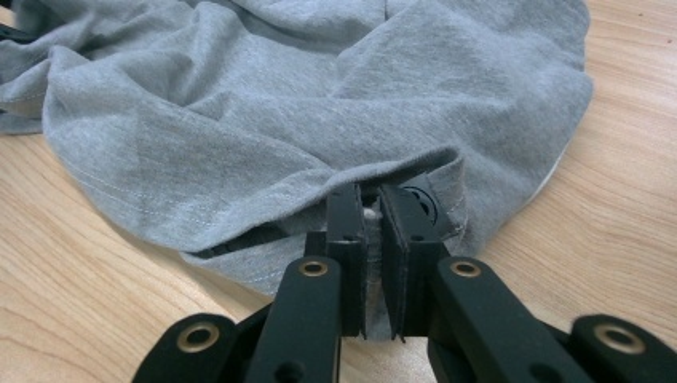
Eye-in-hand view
Ranking point (x=170, y=48) and point (x=203, y=252) by depth, the farther comes out as point (x=170, y=48).
Along the camera's viewing axis, point (x=396, y=125) is 0.146 meters out.
Point (x=617, y=296) and point (x=415, y=88) differ in depth, and the closer of them is point (x=617, y=296).
Taking depth into account, point (x=396, y=125) and point (x=415, y=88) are 0.042 meters apart.
In camera coordinates, point (x=23, y=316) has a depth of 0.142 meters.
Measured point to point, point (x=300, y=43) and point (x=23, y=316) are 0.200 meters apart.
In camera coordinates, point (x=300, y=43) has a depth of 0.226 meters.
